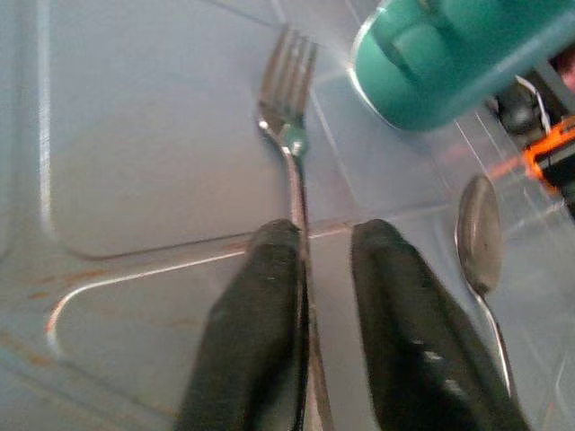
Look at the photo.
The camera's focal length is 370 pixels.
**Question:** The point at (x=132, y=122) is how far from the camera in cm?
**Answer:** About 9.6 centimeters from the camera.

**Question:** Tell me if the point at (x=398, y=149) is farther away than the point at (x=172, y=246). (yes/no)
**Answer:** Yes

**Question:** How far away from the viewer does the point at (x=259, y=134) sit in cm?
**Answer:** 12.5 centimeters from the camera.

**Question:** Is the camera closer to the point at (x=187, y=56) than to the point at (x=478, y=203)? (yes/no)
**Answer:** Yes

